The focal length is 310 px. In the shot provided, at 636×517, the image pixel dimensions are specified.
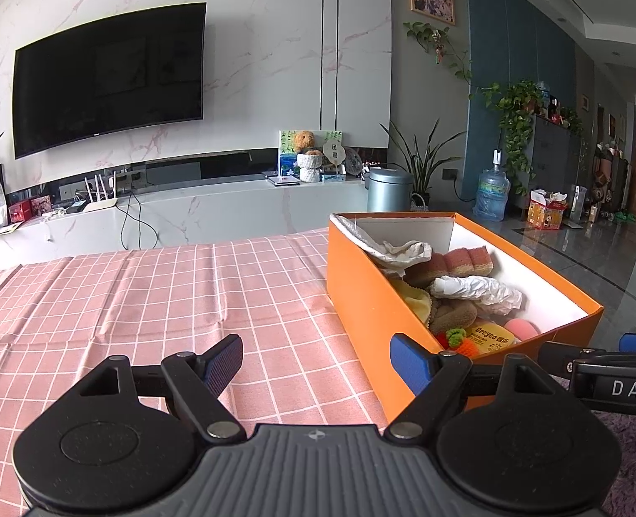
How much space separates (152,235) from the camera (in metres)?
1.385

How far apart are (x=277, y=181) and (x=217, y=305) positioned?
130.5 cm

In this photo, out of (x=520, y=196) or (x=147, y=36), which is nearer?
(x=147, y=36)

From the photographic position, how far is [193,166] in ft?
5.144

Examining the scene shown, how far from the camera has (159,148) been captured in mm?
1447

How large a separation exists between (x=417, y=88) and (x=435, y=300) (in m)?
1.998

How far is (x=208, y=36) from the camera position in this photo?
4.217ft

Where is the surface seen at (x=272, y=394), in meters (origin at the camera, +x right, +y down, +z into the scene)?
(-0.042, 0.125, 0.269)

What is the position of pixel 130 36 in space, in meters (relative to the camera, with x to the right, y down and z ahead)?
(-0.930, -1.121, 1.054)

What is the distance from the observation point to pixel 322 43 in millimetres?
1513

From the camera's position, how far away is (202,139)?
1.519 meters

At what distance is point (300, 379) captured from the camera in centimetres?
28.8

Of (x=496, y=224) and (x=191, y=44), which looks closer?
(x=191, y=44)

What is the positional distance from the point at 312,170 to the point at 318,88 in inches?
19.78

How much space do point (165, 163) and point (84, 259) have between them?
114.8cm

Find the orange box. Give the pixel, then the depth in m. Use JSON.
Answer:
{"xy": [369, 304], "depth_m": 0.286}

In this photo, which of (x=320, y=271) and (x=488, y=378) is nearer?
(x=488, y=378)

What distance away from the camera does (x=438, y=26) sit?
1685 mm
